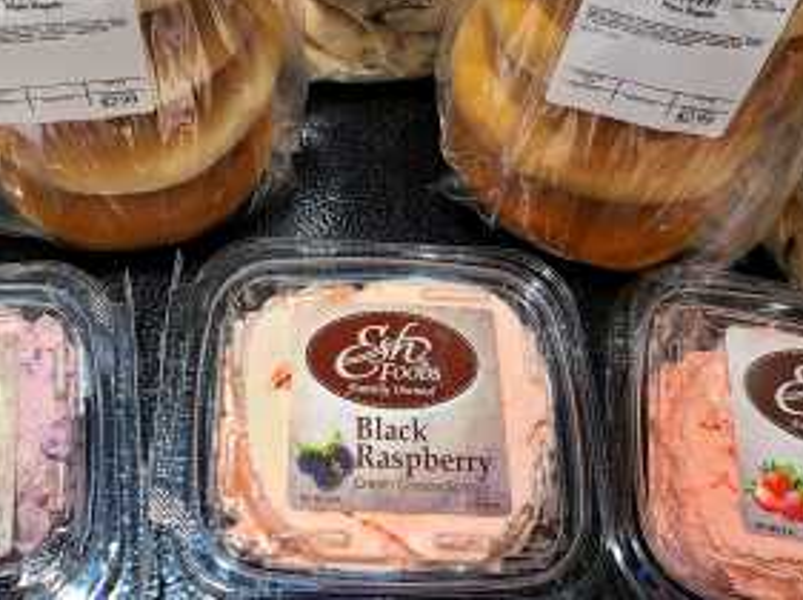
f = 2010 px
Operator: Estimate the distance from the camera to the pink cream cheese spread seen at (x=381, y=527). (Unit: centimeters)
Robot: About 53.2 cm.
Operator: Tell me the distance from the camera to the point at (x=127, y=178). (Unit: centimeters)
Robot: About 57.4 cm.
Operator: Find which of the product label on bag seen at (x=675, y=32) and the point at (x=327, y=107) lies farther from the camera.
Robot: The point at (x=327, y=107).
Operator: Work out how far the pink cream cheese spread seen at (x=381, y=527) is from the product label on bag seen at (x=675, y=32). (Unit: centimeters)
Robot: About 15.4 cm.
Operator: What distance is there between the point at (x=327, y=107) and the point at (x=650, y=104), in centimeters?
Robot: About 14.6 cm.
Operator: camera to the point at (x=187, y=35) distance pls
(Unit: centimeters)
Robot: About 55.5 cm.
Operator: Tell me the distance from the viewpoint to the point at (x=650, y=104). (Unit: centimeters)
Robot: About 56.1 cm.
